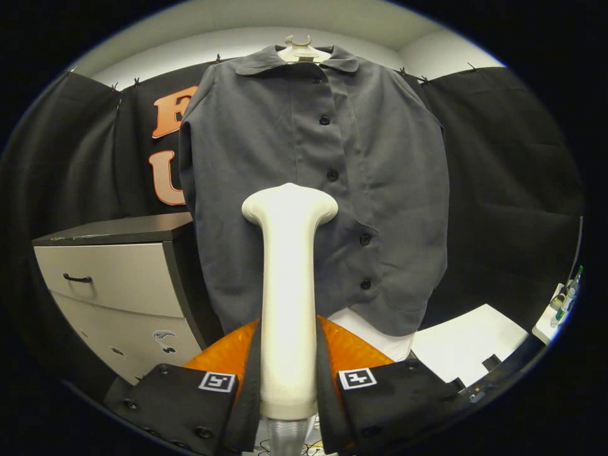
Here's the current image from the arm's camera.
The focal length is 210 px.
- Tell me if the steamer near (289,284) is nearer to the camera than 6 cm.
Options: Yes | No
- No
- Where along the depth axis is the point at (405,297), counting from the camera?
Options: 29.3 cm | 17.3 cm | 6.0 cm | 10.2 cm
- 29.3 cm
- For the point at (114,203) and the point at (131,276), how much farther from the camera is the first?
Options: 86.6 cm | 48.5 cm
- 48.5 cm
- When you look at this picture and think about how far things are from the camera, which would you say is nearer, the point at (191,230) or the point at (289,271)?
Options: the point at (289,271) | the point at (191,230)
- the point at (289,271)
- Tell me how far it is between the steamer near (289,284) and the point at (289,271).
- 1.2 cm
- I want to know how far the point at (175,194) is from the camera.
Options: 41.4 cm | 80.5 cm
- 80.5 cm
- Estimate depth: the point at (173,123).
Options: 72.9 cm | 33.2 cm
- 72.9 cm
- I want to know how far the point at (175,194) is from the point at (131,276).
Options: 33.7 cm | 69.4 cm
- 69.4 cm
